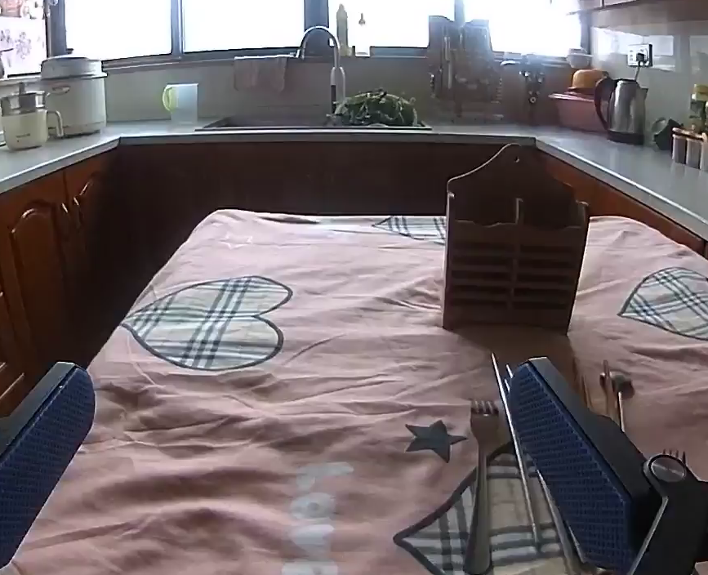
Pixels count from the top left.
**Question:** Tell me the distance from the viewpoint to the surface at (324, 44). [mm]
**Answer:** 1888 millimetres

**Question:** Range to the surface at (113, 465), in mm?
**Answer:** 310 millimetres

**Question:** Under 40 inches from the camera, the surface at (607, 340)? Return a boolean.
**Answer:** True

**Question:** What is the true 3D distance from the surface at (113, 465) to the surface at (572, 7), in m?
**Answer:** 2.025 metres

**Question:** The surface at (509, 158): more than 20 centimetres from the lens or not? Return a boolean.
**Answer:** True

